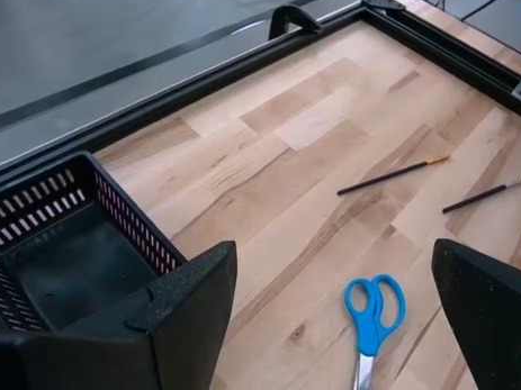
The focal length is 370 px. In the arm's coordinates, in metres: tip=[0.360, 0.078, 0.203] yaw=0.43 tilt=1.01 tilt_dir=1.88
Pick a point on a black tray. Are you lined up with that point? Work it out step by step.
Black tray: at (46, 250)
Spot straight below the gripper: (266, 383)
Offset right in the image ~ -0.192 m
Offset up in the image ~ 0.094 m
Image right, in the arm's axes = (cos(yaw), sin(yaw)) = (cos(0.43), sin(0.43)) = (0.909, 0.417)
Image up, in the arm's axes = (-sin(yaw), cos(yaw)) = (-0.417, 0.909)
Move = offset right * image right + offset up * image up = -0.192 * (0.909, 0.417) + 0.094 * (-0.417, 0.909) = (-0.214, 0.005) m
New position = tip + move = (0.360, 0.078) + (-0.214, 0.005) = (0.146, 0.083) m
Distance to move = sqrt((-0.214)**2 + 0.005**2) = 0.214 m
Lined up (within 0.02 m)? 0.214 >= 0.02, so no
